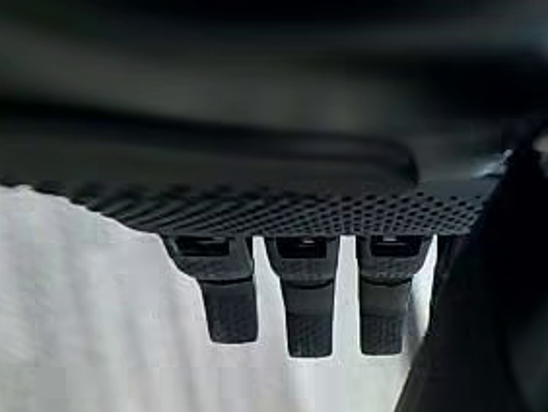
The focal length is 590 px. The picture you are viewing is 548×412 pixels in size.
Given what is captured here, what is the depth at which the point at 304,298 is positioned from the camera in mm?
164

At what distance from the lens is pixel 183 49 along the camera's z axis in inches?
2.14

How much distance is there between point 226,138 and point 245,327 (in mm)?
122

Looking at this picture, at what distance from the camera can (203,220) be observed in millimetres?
101

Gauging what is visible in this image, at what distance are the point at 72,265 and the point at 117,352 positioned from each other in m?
0.123

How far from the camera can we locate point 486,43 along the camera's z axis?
4.9cm

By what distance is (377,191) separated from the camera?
0.071 meters

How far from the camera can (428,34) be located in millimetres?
49

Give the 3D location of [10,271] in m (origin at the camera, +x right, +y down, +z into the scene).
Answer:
(-0.296, 0.079, 0.734)

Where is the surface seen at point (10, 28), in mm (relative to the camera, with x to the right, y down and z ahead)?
(-21, -14, 56)

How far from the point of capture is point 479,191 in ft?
0.263

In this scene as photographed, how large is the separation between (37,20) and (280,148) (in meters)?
0.023

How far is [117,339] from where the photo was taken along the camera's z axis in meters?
0.791

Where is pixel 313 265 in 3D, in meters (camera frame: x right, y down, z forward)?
(0.010, 0.015, 0.145)

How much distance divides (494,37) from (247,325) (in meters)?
0.139

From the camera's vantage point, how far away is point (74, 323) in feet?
2.508
